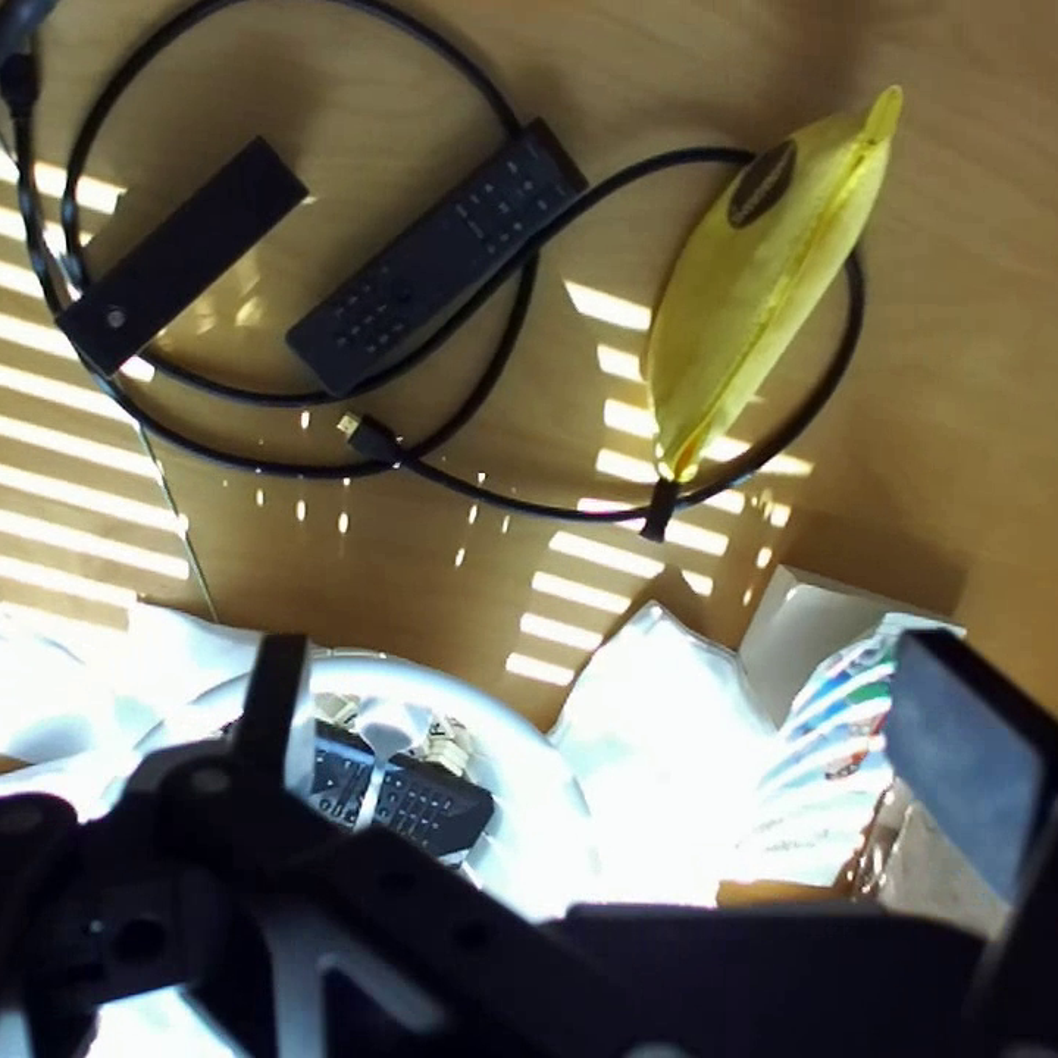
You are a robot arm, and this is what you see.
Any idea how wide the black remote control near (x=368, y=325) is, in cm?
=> 4.7 centimetres wide.
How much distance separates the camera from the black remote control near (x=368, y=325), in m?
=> Somewhere near 0.583 metres.
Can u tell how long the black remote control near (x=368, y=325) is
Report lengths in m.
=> Approximately 0.175 metres.
